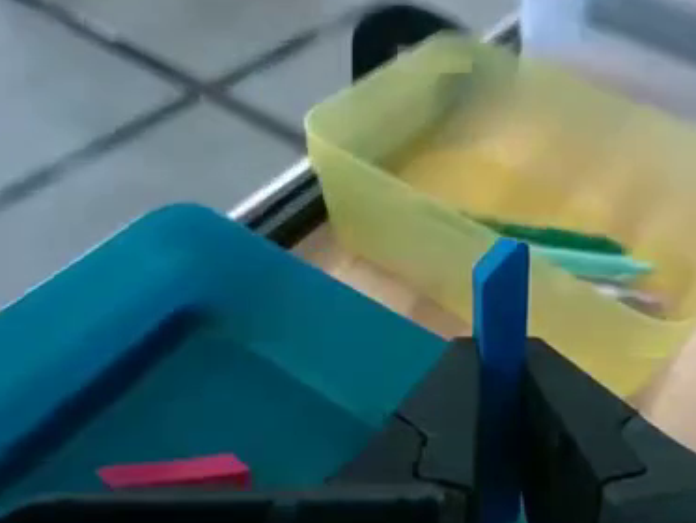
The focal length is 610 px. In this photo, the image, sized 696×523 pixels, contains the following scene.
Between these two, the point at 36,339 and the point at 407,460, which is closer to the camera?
the point at 407,460

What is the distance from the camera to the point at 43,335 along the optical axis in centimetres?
22.1

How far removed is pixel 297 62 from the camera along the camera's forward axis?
7.141 ft

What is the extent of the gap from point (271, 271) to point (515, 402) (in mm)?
157

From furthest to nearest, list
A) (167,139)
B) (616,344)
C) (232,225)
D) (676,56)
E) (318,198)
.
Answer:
1. (167,139)
2. (676,56)
3. (318,198)
4. (232,225)
5. (616,344)

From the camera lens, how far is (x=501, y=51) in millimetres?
323

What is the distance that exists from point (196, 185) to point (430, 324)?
1534mm

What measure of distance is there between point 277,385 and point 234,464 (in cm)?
4.9

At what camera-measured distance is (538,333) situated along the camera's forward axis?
0.754ft

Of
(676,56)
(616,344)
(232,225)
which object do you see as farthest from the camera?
(676,56)

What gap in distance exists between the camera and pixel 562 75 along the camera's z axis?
301 mm

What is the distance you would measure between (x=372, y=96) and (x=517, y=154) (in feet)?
0.327

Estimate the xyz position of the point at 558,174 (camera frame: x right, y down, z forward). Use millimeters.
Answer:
(120, -50, 331)

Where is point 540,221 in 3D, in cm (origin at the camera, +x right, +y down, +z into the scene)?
(10.5, -2.2, 31.8)

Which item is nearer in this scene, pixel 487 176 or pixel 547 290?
pixel 547 290

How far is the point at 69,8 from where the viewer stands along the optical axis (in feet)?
8.172

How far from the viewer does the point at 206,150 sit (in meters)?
1.835

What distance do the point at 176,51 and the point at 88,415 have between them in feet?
7.216

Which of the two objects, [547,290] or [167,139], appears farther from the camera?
[167,139]

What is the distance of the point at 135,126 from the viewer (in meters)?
1.939

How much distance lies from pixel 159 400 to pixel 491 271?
20.0cm

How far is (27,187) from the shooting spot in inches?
68.90

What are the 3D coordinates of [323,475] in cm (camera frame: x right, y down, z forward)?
(-0.8, 8.0, 22.9)
